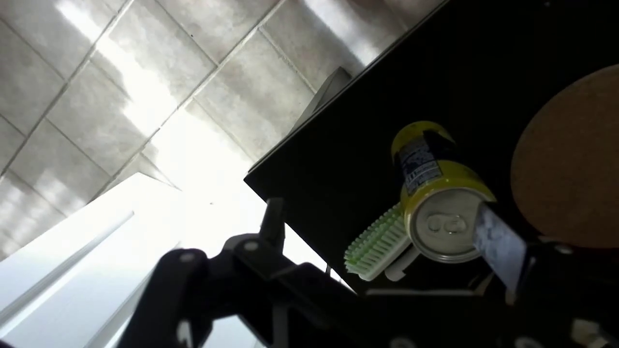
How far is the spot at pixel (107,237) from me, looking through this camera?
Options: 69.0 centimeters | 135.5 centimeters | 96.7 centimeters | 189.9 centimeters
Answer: 96.7 centimeters
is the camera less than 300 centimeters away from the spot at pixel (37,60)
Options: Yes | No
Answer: Yes
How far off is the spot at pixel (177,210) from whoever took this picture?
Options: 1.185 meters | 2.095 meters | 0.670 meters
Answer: 1.185 meters
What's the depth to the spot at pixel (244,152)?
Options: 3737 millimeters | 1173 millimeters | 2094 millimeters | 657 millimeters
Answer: 1173 millimeters
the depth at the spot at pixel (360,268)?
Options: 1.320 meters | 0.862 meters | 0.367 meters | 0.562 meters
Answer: 0.367 meters
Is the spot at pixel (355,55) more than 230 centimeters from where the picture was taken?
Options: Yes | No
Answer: No
